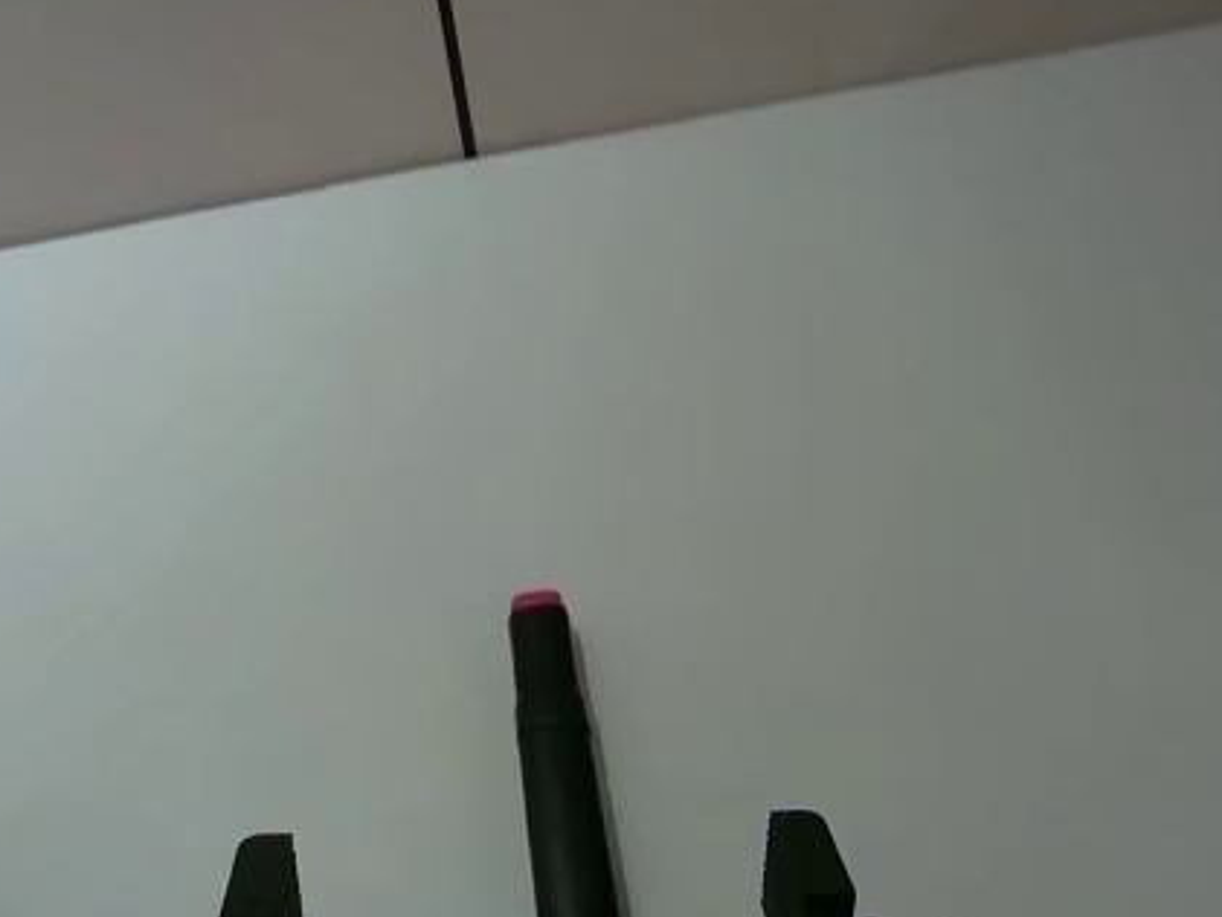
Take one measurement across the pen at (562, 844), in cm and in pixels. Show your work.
Actual size ≈ 1.6 cm
Edge pixels: (530, 848), (614, 838)
Size in the image = √((614 − 530)² + (848 − 838)²) = 85 px
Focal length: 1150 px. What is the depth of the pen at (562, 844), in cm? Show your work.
Distance from the camera = focal length × actual size / size in the image = 1150 × 1.6 / 85 = 21.6 cm
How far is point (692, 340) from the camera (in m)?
0.33
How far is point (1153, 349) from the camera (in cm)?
30.7
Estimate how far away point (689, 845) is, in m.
0.23
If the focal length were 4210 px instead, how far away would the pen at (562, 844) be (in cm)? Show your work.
Distance from the camera = focal length × actual size / size in the image = 4210 × 1.6 / 85 = 79.2 cm
